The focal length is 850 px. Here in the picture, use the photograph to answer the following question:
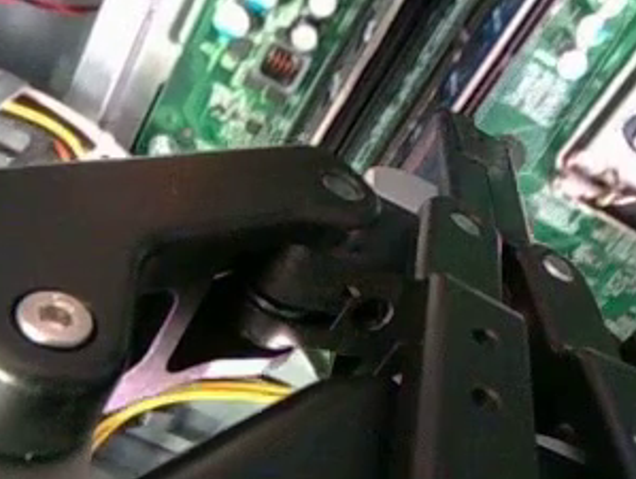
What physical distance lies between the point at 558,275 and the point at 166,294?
6.0 centimetres

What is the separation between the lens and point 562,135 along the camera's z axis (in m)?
0.202

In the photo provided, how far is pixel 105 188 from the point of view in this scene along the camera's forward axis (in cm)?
9.6

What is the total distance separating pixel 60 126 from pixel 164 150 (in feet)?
0.089

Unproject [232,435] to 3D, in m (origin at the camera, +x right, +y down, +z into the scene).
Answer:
(-0.008, 0.018, 0.078)

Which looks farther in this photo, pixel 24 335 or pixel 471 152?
pixel 471 152

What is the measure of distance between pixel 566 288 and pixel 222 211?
55 millimetres

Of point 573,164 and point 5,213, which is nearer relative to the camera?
point 5,213

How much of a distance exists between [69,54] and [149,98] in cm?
2.5

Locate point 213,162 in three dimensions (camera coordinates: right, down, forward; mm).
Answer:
(-13, -10, 109)

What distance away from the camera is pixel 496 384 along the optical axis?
0.286ft

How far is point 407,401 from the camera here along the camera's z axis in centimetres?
8.5

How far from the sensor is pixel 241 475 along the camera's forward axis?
73mm

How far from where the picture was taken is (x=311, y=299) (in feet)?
0.369

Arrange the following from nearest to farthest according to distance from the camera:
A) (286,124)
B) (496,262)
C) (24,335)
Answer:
(24,335), (496,262), (286,124)

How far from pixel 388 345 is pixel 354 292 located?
1.4 cm

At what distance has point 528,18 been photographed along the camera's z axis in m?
0.181

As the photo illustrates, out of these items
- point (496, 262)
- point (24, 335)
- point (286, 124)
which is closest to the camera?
point (24, 335)

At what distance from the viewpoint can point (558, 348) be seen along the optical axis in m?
0.108

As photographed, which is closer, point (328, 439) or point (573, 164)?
point (328, 439)

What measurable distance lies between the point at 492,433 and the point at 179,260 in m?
0.040

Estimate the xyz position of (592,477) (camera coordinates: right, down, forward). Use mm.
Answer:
(30, 26, 90)

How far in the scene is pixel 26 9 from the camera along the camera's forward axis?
21.8cm
